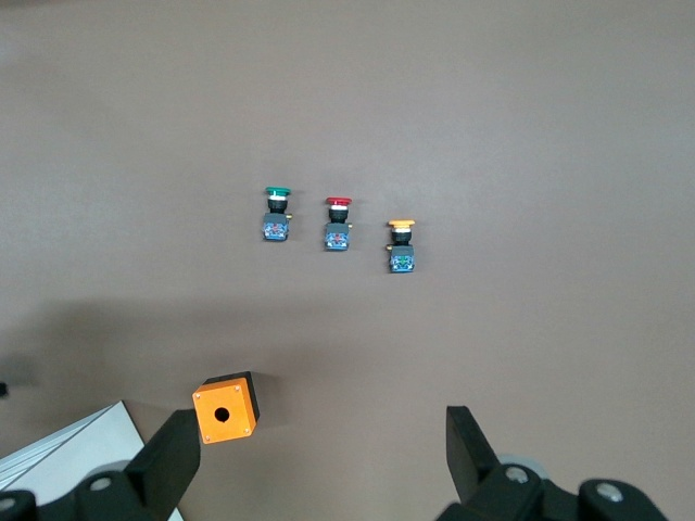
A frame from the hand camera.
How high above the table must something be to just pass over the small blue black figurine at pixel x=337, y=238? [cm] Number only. 2.8
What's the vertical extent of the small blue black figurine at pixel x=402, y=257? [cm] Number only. 2.9
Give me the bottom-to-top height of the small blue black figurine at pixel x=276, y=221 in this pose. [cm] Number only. 2.9
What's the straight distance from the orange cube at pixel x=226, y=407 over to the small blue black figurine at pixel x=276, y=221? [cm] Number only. 27.9
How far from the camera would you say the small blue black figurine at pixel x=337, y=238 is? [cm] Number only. 61.9
